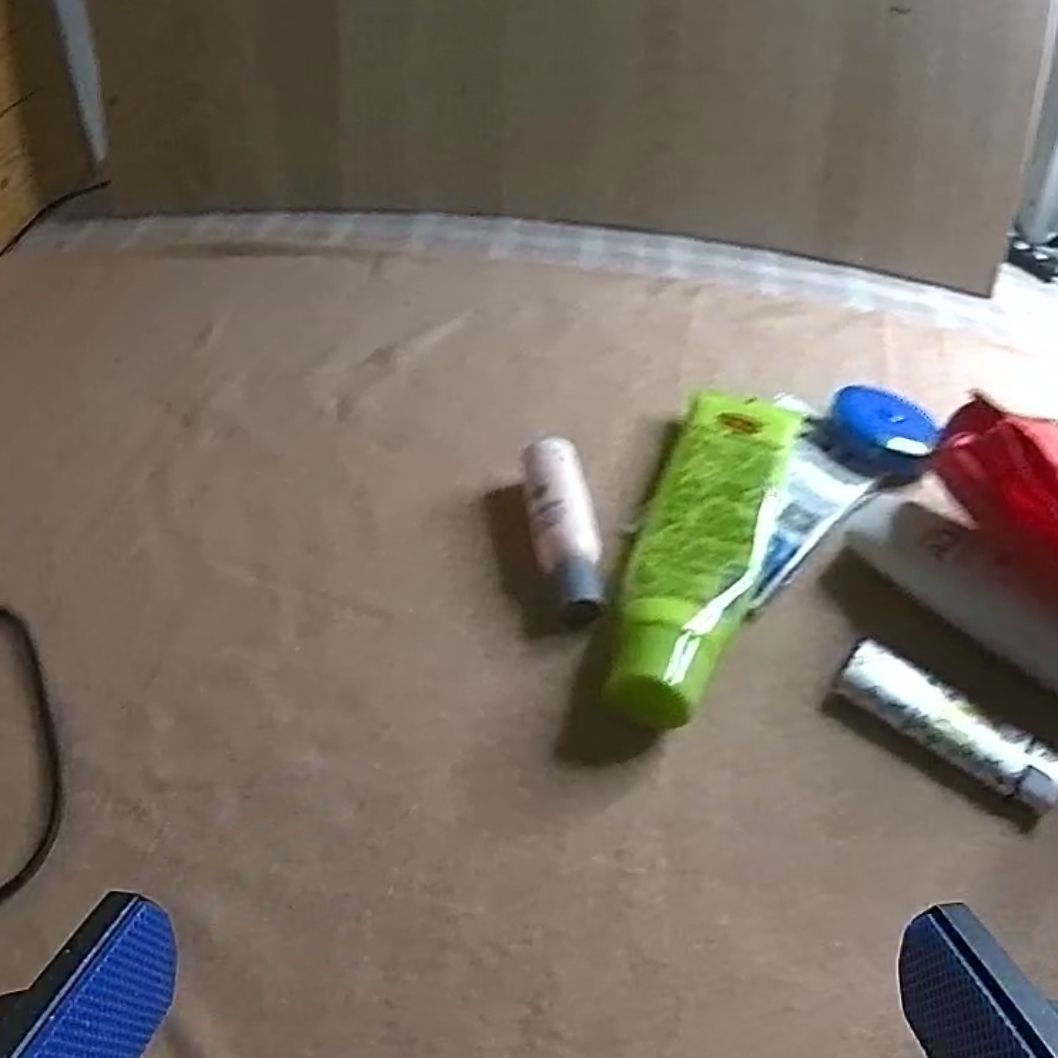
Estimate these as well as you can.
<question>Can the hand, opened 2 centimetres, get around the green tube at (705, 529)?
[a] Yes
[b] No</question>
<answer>b</answer>
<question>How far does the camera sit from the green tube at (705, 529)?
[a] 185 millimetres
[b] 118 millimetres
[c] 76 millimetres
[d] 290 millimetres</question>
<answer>d</answer>
